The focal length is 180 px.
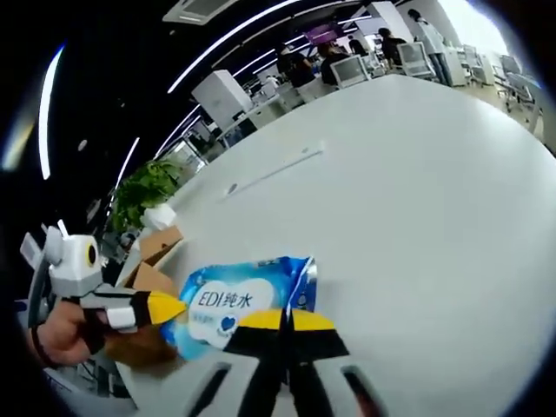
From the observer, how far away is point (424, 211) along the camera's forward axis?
139 mm

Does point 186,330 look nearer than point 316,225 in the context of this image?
Yes

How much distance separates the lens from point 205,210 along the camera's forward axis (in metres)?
0.48

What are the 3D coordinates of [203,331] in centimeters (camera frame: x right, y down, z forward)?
(-7.5, 9.8, 13.4)

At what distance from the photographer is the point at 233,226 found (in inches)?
12.61

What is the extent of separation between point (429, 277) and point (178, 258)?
1.530 ft

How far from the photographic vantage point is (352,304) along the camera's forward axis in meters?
0.13

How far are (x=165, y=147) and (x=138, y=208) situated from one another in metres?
6.35

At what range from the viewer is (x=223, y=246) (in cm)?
29.5

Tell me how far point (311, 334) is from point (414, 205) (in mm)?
153

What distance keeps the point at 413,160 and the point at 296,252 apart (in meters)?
0.19

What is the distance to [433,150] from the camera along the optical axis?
0.17 meters

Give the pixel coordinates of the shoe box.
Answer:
(152, 248)

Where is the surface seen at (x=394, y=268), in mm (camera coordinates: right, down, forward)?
(88, 37, 127)

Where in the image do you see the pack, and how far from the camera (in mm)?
[229,304], 143 mm

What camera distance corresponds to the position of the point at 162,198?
1.976 ft

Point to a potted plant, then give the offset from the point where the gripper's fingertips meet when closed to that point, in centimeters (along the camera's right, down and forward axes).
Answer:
(148,191), offset (-53.7, -17.9, 41.7)

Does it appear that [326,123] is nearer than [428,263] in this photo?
No

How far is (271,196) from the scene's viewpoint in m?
0.31

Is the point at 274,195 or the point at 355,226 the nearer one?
the point at 355,226
